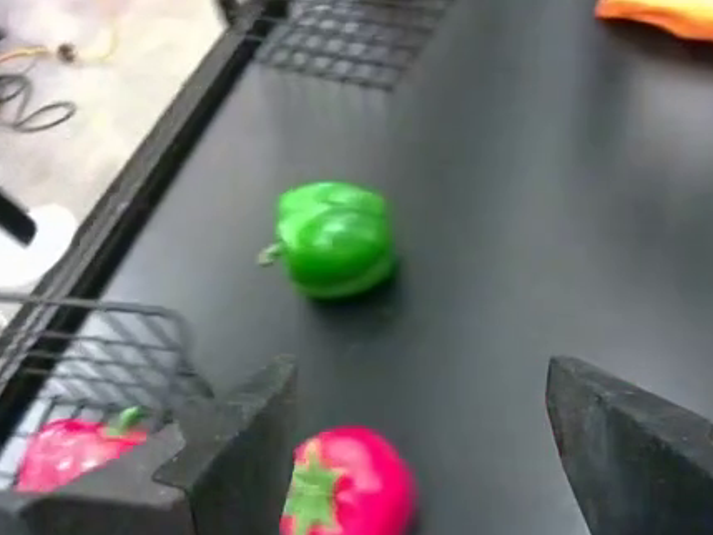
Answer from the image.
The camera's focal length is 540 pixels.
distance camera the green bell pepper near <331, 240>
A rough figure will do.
The green bell pepper near <331, 240> sits about 13 inches away.

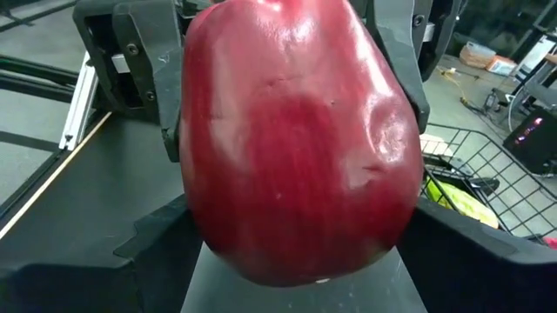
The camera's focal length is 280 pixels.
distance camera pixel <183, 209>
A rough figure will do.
Pixel <183, 209> sits about 3 inches away.

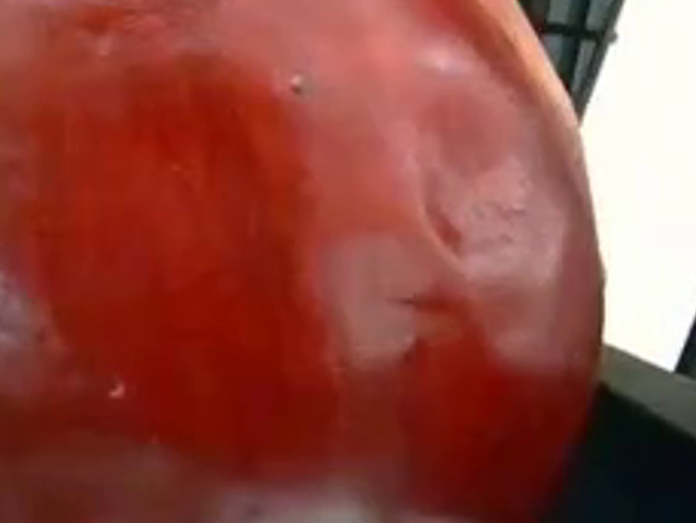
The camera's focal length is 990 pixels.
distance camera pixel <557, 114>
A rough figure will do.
Pixel <557, 114> sits about 3 inches away.

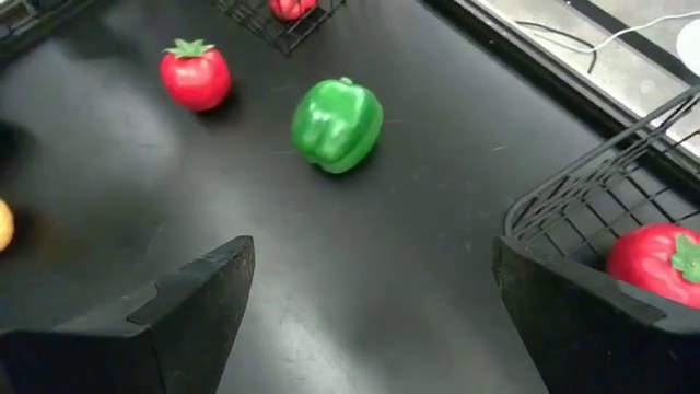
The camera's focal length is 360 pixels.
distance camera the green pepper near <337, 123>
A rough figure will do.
The green pepper near <337, 123> sits about 13 inches away.

